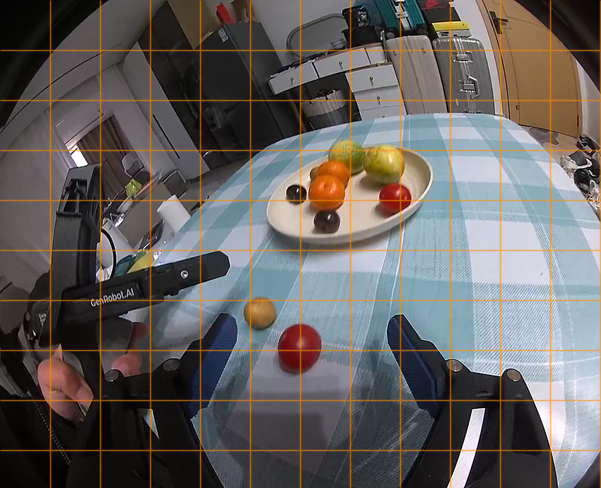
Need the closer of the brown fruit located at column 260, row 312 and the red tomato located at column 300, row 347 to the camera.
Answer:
red tomato
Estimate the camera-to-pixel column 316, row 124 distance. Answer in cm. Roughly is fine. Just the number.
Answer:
163
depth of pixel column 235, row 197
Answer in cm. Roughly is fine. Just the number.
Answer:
43
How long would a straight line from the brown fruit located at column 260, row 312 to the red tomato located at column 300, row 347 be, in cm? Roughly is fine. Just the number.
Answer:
5
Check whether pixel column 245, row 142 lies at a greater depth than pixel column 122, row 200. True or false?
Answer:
true
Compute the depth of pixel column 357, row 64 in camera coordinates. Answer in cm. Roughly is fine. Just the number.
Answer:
113
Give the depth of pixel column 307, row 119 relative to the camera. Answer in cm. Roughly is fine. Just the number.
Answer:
177
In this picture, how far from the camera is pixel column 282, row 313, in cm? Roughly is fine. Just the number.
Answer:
19
